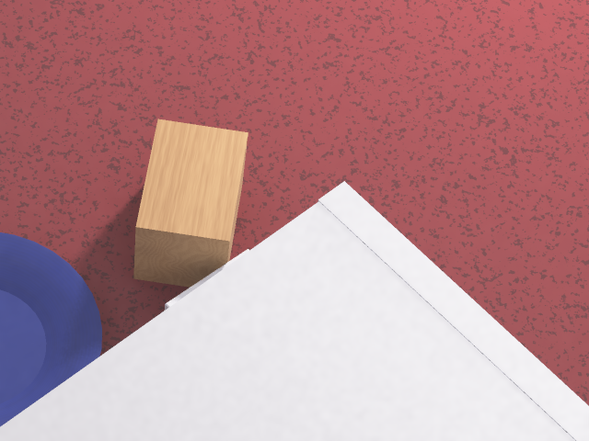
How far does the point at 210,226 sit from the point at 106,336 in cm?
9.4

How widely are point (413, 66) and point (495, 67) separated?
0.186 feet

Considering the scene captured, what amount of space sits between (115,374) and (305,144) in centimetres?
65.0

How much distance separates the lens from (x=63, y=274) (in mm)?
1203

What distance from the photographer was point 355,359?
0.67 metres

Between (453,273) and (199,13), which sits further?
(199,13)

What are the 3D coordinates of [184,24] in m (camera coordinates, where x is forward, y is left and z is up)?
(1.344, 0.075, 0.134)

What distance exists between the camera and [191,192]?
1194 millimetres

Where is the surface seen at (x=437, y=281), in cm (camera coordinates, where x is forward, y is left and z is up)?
(68.8, -5.0, -2.1)

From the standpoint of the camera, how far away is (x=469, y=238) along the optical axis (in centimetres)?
126.3

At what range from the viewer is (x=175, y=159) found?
120.7cm

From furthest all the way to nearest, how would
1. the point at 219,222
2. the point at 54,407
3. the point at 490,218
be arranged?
1. the point at 490,218
2. the point at 219,222
3. the point at 54,407

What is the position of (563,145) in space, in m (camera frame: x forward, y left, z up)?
(1.313, -0.180, 0.050)

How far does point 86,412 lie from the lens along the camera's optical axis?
25.47 inches

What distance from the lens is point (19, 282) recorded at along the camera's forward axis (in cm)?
120.4

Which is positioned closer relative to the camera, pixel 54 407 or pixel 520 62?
pixel 54 407

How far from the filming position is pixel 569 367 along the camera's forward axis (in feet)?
3.98

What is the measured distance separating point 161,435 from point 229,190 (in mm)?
560

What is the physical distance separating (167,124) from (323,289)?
1.815 ft

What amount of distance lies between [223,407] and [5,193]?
0.62m

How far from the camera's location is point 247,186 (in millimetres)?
1271

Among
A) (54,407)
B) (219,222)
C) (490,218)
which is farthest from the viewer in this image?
(490,218)

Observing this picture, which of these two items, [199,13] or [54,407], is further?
[199,13]
